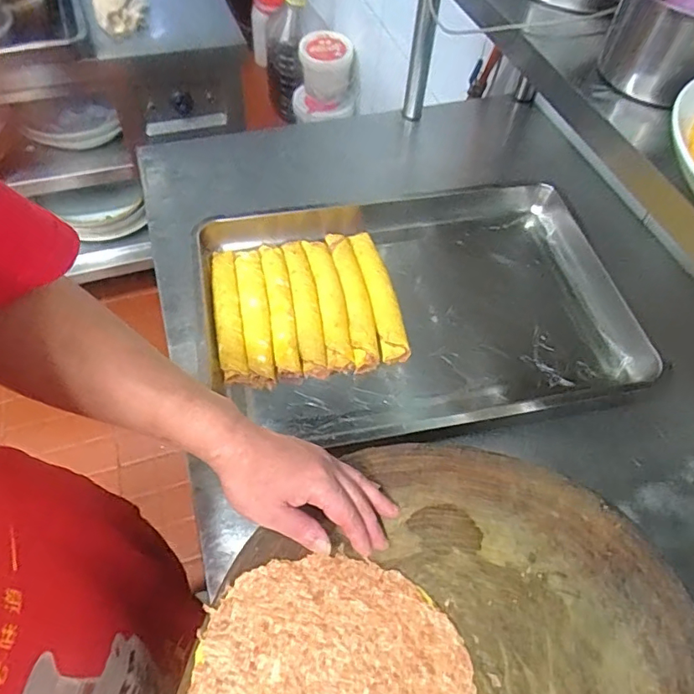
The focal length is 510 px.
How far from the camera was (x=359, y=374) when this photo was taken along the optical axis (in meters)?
0.68

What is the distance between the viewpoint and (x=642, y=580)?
47.2 cm

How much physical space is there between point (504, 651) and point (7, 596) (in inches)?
14.43

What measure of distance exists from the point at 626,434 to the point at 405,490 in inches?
13.39

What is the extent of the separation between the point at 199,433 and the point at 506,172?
40.46 inches

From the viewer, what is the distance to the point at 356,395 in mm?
667

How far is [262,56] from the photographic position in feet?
8.16

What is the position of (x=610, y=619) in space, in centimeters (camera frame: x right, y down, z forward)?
(23.0, 23.8, 44.8)

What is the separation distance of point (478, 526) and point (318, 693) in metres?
0.20

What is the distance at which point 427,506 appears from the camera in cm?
48.8

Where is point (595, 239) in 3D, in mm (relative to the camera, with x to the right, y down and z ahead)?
(463, -201, 956)

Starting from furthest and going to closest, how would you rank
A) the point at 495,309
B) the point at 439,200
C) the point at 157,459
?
the point at 157,459, the point at 439,200, the point at 495,309

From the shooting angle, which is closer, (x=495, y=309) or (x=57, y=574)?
(x=57, y=574)

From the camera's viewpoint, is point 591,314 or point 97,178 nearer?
point 591,314

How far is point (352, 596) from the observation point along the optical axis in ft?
1.42

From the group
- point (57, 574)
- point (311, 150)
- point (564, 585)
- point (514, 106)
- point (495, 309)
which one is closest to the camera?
point (57, 574)

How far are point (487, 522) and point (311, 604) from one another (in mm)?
179

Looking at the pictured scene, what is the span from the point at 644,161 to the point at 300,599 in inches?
26.64

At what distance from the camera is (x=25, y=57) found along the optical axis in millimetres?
1077

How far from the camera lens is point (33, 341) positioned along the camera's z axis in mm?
376

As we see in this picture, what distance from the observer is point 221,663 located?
0.40 metres

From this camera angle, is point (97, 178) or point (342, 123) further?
point (97, 178)

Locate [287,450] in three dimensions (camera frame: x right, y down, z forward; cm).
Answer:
(-4.9, 8.6, 42.6)
